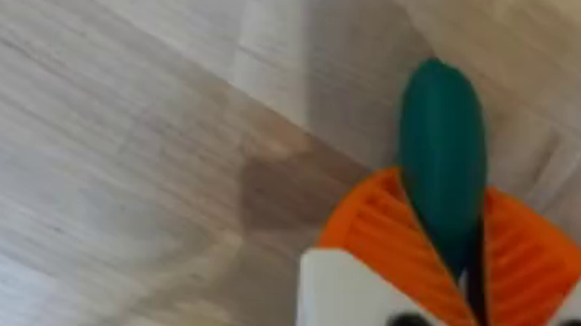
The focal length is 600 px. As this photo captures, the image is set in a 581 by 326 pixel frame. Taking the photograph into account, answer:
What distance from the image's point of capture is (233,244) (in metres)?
0.211

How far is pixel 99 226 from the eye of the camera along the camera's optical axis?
204mm

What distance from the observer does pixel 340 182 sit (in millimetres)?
210

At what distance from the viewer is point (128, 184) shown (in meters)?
0.201

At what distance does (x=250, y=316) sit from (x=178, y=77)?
91mm

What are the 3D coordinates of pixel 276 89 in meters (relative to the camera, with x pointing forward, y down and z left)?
(0.198, -0.024, 0.005)

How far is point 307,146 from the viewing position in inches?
8.06

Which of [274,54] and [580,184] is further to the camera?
[580,184]

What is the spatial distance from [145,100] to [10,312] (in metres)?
0.092

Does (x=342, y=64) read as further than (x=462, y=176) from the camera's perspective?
Yes

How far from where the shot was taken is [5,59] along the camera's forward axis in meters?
0.186

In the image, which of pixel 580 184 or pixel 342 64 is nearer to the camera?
pixel 342 64

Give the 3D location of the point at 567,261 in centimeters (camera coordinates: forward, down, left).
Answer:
(14.6, 2.4, -6.8)

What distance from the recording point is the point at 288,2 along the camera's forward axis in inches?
7.53

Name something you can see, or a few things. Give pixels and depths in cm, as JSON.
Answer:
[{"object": "dark green vegetable", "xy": [442, 146], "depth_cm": 17.6}]

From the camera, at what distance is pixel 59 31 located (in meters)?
0.186
